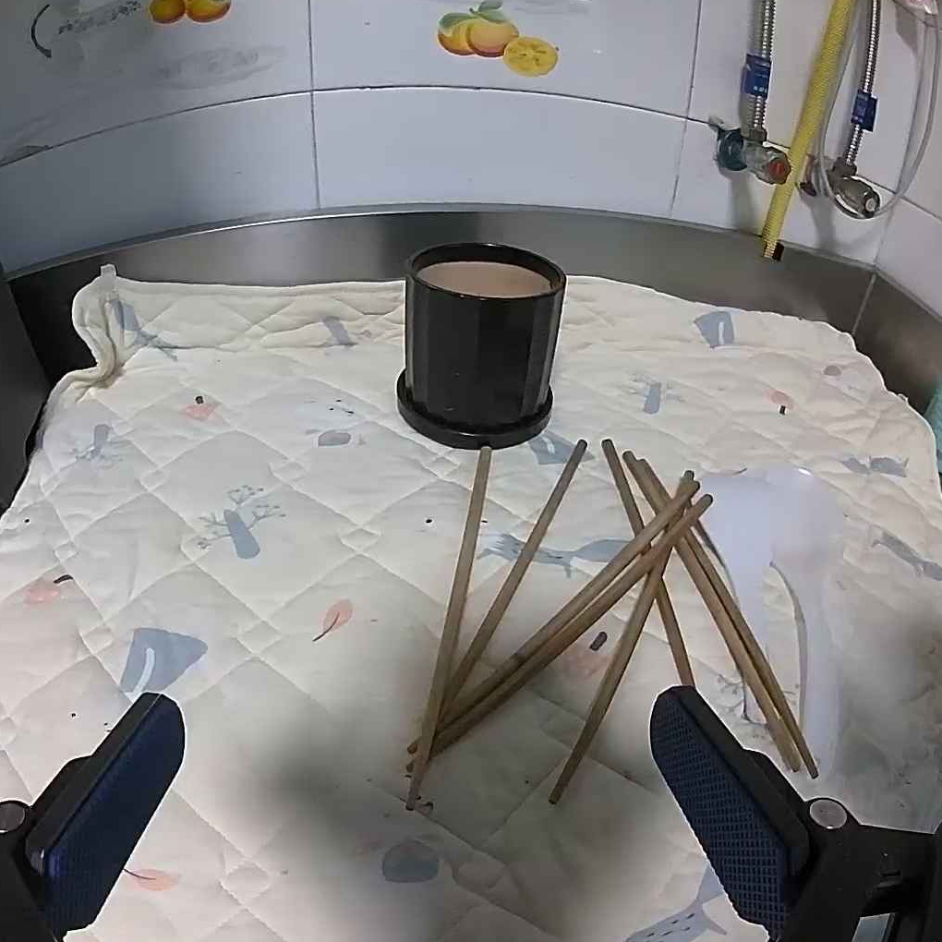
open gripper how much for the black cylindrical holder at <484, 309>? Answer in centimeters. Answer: 9.5 cm
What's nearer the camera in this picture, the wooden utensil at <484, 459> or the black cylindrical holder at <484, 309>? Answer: The black cylindrical holder
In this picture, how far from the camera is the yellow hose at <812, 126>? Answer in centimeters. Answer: 34.3 cm
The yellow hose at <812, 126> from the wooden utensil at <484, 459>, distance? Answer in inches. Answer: 18.9 in
